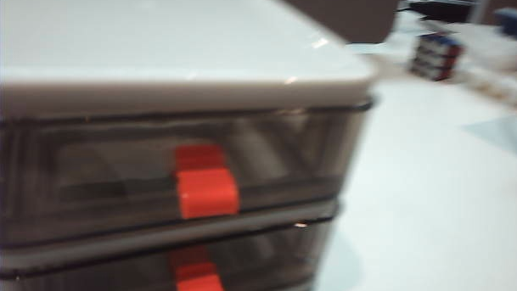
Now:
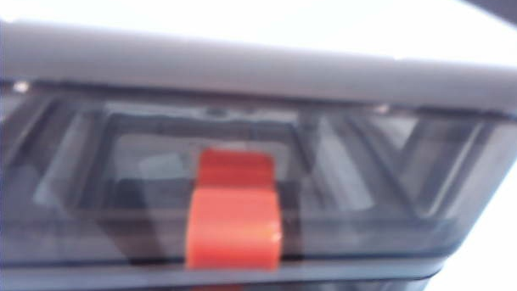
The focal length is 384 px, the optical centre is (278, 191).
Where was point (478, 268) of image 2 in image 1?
[371, 204]
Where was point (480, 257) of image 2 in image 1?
[372, 197]
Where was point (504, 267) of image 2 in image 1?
[390, 202]
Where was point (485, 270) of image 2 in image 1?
[375, 205]
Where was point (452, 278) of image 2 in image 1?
[352, 214]
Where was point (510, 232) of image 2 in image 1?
[394, 177]
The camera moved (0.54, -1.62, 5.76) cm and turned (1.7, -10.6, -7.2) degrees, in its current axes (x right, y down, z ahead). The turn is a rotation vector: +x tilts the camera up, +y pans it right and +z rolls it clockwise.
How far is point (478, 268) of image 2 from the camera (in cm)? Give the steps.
Same point in image 1: (371, 204)
Lens distortion: small
Corrected for the turn = (371, 204) rotated by (-1.7, 10.6, 7.2) degrees = (447, 234)
Shift in y = 234 - 268 = -34 px
Pixels from centre = 234 - 191 = 43 px
Depth = (focal length × move down - pixels from centre × move ahead) / shift = (384 × (-1.62) - 43 × 5.76) / (-34) = (-622.08 - 247.68) / (-34) = -869.76 / (-34) = 25.6 cm
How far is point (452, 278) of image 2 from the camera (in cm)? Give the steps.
Same point in image 1: (352, 214)
Lens distortion: small
Corrected for the turn = (352, 214) rotated by (-1.7, 10.6, 7.2) degrees = (425, 241)
Shift in y = 241 - 278 = -37 px
Pixels from centre = 241 - 191 = 50 px
Depth = (focal length × move down - pixels from centre × move ahead) / shift = (384 × (-1.62) - 50 × 5.76) / (-37) = (-622.08 - 288) / (-37) = -910.08 / (-37) = 24.6 cm
